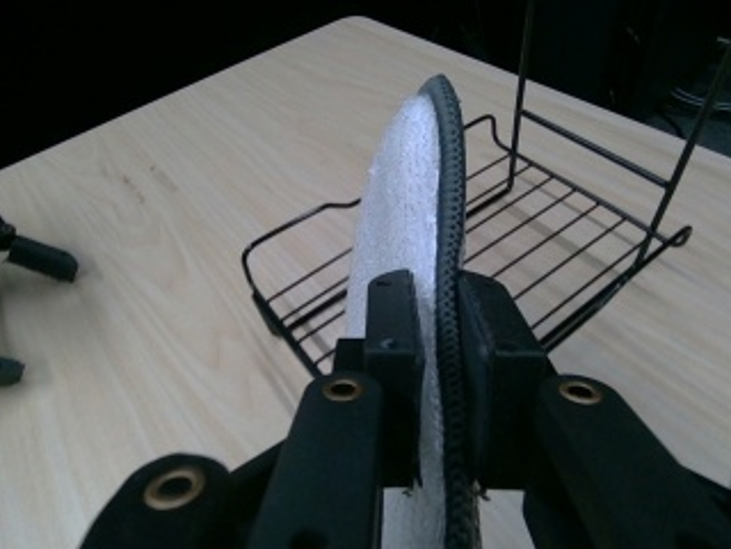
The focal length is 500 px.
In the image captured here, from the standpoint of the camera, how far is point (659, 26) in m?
1.185

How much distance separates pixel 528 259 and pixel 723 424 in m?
0.133

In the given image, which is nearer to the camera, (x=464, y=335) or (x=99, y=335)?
(x=464, y=335)

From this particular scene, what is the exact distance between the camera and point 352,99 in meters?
0.468

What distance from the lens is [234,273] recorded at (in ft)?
1.114

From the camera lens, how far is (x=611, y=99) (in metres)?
1.339

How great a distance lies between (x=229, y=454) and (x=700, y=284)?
27.7 centimetres

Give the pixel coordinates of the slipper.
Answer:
[410, 218]

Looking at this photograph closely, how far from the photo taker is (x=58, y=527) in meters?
0.245

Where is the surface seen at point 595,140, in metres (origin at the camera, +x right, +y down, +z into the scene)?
(0.178, -0.104, 0.378)

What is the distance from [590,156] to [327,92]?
0.826ft

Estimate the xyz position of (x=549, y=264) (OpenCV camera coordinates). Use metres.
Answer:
(0.115, -0.006, 0.305)

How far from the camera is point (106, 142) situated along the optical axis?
0.480 m

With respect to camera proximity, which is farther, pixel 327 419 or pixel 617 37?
pixel 617 37

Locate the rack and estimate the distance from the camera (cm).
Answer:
(540, 243), 31.6 cm

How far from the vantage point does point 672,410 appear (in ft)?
0.769

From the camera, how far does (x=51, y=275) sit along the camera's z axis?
1.141 feet

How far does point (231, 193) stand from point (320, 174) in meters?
0.072
